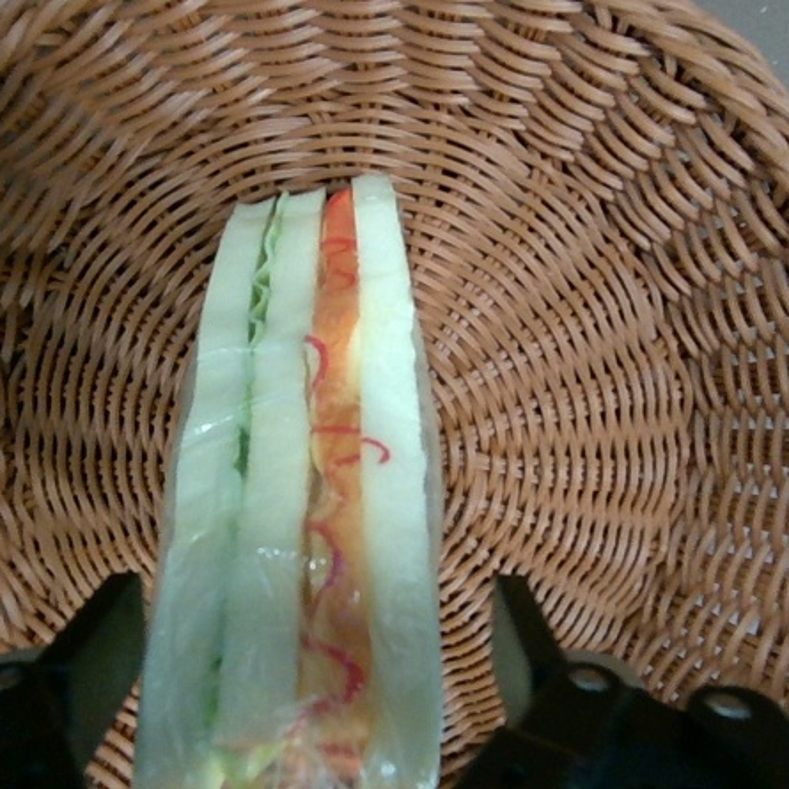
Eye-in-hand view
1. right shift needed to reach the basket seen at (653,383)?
Yes
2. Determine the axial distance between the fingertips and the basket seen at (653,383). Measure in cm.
About 5.7 cm.
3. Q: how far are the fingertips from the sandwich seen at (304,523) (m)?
It measures 0.045 m.
